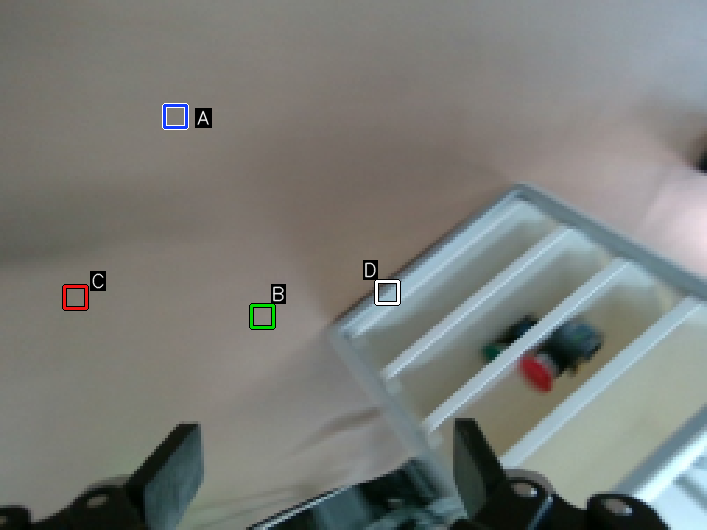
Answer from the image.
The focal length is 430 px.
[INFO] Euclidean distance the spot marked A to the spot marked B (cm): 21.0
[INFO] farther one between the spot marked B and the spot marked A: spot marked B
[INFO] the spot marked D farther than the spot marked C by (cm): 15.1
